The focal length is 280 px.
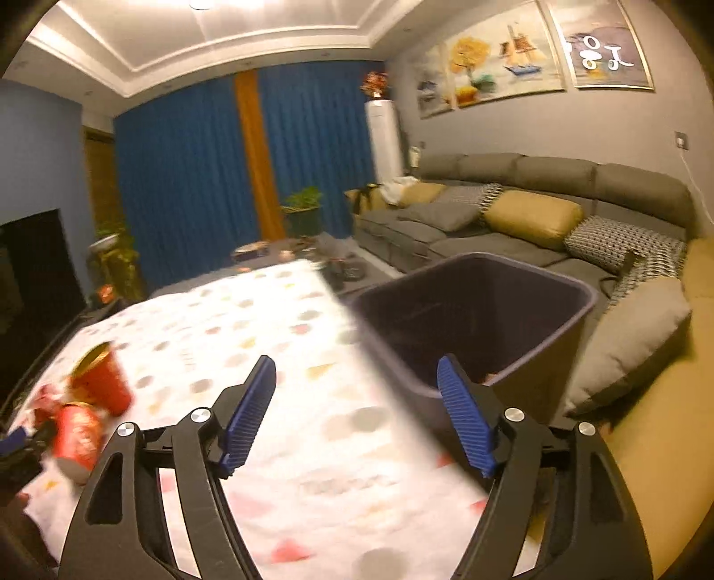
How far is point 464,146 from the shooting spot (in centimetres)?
220.5

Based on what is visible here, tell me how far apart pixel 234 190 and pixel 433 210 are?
228.4 cm

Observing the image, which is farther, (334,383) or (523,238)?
(523,238)

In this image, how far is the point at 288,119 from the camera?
276.2cm

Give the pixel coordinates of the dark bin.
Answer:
[482, 312]

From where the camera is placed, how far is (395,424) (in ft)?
0.717

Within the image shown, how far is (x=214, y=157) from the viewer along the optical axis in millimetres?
2631

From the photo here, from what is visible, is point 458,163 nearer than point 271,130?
Yes

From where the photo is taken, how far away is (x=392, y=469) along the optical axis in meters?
0.178

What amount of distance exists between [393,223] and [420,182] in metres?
0.768

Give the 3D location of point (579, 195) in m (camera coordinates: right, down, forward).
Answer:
(1.312, -0.566, 1.140)

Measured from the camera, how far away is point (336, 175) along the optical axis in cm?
319.6

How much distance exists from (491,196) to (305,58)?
9.014ft

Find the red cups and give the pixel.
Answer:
(96, 382)

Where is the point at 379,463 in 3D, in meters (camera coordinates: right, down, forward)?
(0.019, 0.133, 0.184)

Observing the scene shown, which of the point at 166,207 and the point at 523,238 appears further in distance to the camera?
the point at 166,207

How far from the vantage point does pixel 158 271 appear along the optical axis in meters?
2.793

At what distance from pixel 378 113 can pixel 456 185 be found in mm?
1437

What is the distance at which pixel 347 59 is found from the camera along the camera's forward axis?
2622 millimetres

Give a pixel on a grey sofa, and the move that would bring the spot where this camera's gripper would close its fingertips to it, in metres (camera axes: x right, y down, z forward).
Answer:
(495, 246), offset (0.746, -0.279, 1.198)
